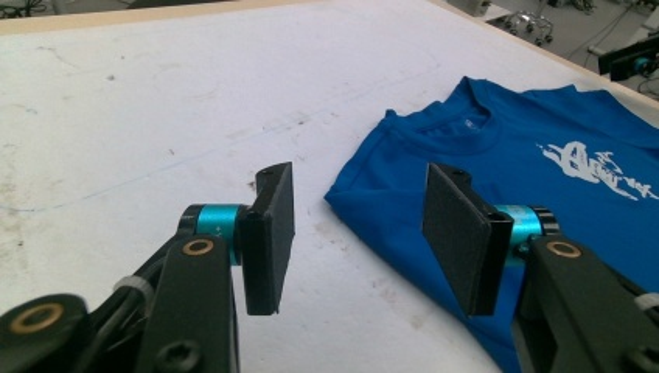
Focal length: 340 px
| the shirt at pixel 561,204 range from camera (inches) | 9.8 |
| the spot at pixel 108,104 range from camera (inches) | 9.3 |
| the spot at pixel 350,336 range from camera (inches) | 6.1 |
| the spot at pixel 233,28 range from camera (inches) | 14.2 |
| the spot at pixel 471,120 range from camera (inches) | 12.0 |
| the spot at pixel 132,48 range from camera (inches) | 11.6 |
